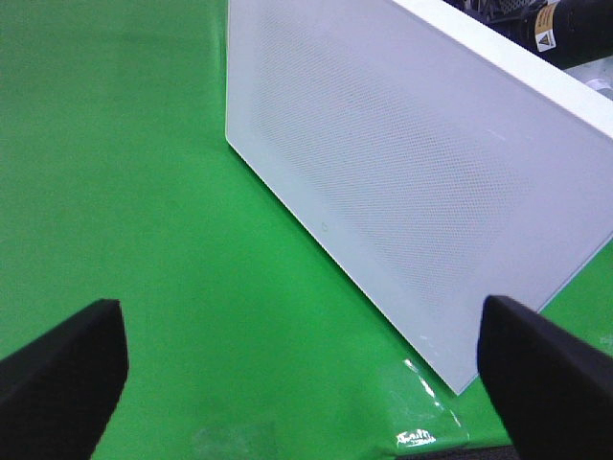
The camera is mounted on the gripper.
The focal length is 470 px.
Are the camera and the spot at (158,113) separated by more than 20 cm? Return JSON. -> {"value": true}
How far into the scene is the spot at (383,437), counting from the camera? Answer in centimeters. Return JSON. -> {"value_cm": 33}
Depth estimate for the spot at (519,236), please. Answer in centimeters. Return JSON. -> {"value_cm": 25}
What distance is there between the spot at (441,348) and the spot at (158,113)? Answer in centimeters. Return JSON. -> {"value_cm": 38}
